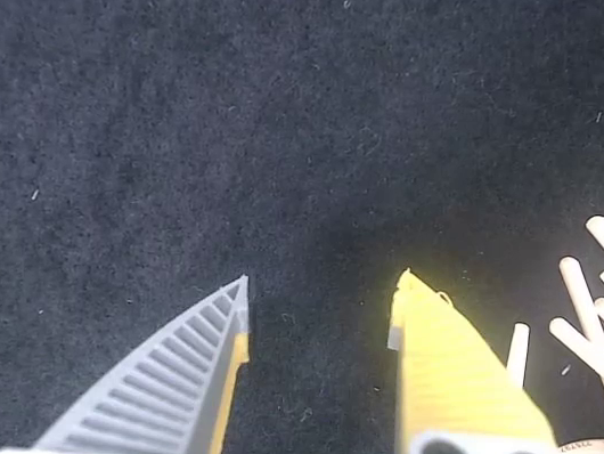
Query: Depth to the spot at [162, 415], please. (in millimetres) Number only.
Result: 88
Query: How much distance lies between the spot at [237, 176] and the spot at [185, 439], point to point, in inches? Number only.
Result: 3.1
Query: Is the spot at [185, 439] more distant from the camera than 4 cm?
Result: yes
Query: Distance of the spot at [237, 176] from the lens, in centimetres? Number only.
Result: 14.7
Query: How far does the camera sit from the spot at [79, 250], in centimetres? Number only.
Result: 15.1
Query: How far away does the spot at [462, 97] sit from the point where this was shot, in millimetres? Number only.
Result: 144
